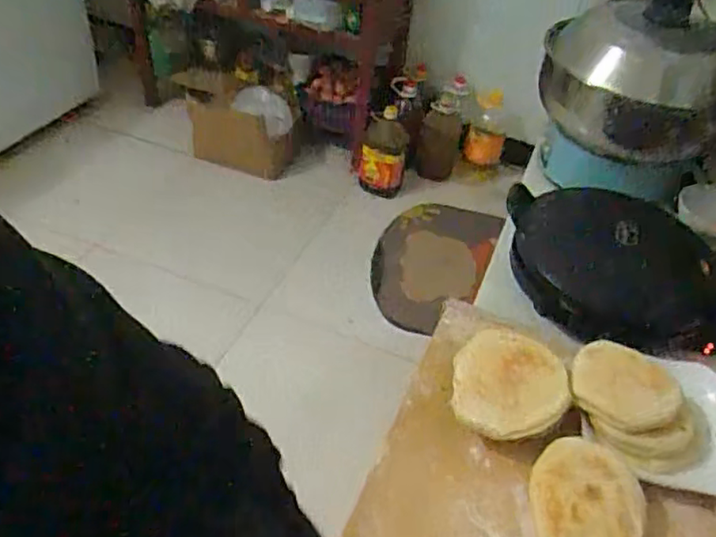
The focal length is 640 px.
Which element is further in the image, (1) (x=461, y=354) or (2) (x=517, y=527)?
(1) (x=461, y=354)

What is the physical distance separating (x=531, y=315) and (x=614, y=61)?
45.0 centimetres

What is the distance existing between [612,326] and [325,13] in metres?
1.532

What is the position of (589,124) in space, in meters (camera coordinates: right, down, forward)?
(0.394, -0.246, 1.073)

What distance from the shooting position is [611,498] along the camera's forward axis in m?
0.611

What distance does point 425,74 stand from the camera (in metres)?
2.301

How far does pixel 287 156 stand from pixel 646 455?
2.033 m

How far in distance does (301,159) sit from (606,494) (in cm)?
208.3

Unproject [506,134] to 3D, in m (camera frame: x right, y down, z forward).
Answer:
(0.571, -0.516, 2.421)

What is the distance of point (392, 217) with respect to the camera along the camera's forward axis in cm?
243.4

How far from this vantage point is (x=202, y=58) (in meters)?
2.373

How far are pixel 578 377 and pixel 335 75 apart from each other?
6.190 ft

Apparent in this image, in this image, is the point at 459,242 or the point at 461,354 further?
the point at 459,242

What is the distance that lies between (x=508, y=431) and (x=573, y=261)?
330 mm

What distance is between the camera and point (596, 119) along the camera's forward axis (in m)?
1.061

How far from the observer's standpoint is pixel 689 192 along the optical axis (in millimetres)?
1019

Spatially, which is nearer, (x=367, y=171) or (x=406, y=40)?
(x=406, y=40)

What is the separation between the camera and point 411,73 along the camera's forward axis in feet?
7.469

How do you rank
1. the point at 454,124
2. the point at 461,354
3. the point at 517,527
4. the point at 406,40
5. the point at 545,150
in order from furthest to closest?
1. the point at 454,124
2. the point at 406,40
3. the point at 545,150
4. the point at 461,354
5. the point at 517,527

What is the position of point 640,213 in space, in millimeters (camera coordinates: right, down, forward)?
(393, -77, 872)

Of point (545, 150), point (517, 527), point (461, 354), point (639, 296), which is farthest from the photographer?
point (545, 150)

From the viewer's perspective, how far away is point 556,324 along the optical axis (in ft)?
2.946

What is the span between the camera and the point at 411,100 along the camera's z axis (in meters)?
2.365
